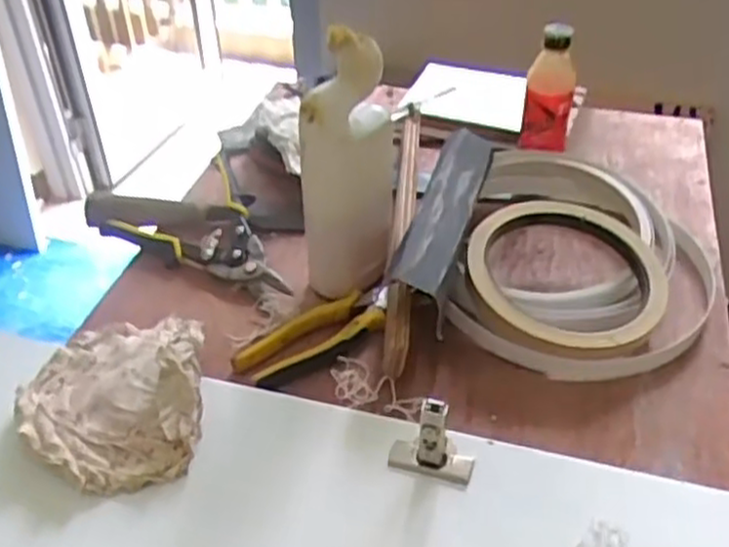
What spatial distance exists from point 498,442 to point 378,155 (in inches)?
11.01

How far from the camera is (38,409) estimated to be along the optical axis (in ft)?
2.012

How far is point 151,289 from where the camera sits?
2.562 feet

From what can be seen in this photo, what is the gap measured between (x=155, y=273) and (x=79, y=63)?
169.9 centimetres

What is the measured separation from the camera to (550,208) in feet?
2.556

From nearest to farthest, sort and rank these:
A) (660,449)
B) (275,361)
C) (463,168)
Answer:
(660,449) → (275,361) → (463,168)

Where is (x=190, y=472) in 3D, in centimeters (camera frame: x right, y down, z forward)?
(-13.4, 15.3, 59.7)

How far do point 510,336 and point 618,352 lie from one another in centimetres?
9.2

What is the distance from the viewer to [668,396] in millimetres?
674

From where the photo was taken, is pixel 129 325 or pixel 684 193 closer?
pixel 129 325

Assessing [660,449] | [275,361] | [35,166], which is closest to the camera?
[660,449]

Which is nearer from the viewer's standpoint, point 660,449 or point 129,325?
point 660,449

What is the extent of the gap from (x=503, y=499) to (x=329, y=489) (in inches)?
5.15

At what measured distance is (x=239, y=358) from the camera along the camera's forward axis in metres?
0.700

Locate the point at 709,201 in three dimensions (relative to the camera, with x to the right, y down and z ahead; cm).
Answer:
(39.0, -8.1, 87.6)

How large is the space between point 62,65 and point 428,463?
198.9 centimetres

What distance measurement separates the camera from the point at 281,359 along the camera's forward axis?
70.0 centimetres

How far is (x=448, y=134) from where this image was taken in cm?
102.6

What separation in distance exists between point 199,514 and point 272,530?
5.7 centimetres

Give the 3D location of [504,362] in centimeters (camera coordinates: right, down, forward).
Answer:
(12.8, 8.2, 71.0)

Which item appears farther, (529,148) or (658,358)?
(529,148)

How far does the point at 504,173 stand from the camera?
87.5 cm

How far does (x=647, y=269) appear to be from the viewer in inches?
28.34
